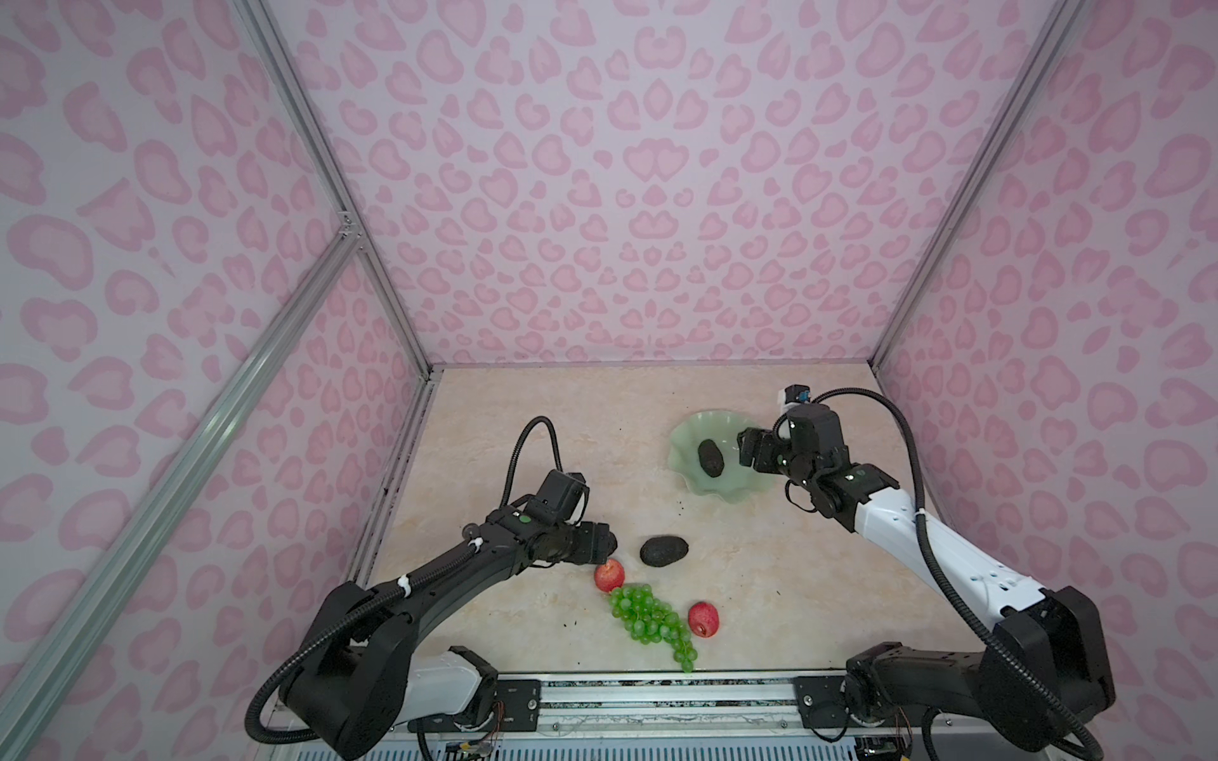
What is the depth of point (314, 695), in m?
0.42
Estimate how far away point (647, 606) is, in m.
0.81
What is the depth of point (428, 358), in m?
1.25
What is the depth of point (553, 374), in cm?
122.5
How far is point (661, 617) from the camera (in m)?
0.81
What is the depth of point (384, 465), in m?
1.10
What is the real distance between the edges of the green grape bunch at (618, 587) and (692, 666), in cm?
17.2
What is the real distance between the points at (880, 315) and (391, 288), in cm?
115.3
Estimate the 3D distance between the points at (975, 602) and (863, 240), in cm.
79.3
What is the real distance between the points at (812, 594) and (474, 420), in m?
0.81
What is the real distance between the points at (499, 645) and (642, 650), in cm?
24.7
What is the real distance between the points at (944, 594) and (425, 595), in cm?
49.0
